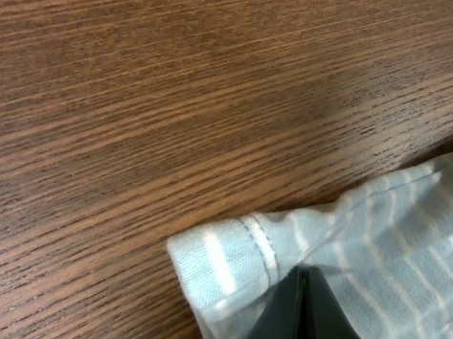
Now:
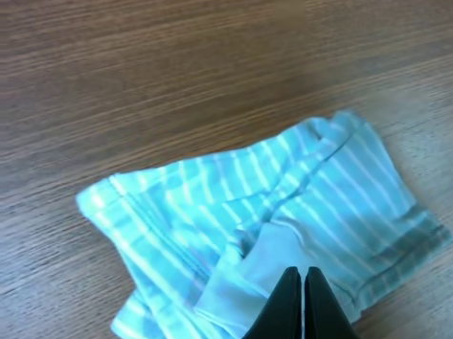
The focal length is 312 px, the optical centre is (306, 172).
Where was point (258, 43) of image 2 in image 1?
[254, 16]
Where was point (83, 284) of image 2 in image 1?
out of view
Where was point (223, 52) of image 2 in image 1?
[188, 31]
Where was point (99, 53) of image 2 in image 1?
out of view
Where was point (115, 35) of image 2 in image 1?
out of view
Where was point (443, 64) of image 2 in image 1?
out of view
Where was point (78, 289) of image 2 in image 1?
out of view
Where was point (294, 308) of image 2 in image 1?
on the gripper
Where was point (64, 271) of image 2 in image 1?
out of view
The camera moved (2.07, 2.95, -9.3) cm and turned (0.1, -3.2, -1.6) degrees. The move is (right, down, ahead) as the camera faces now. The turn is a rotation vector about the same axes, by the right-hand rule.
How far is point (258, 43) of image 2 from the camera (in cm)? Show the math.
Match in image 1: (254, 16)
Lens distortion: small
Corrected for the turn = (254, 16) rotated by (-0.1, 3.2, 1.6) degrees = (276, 17)
Disparity in y = 17 − 43 = -26 px
Pixels from centre = 17 − 172 = -155 px
Depth = (focal length × move down − pixels from centre × move ahead) ÷ disparity = (312 × 2.95 − (-155) × (-9.3)) ÷ (-26) = (920.4 − 1441.5) ÷ (-26) = -521.1 ÷ (-26) = 20.0 cm
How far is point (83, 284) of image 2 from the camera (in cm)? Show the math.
Match in image 1: out of view, so can't triangulate
Estimated depth ≈ 16.0 cm
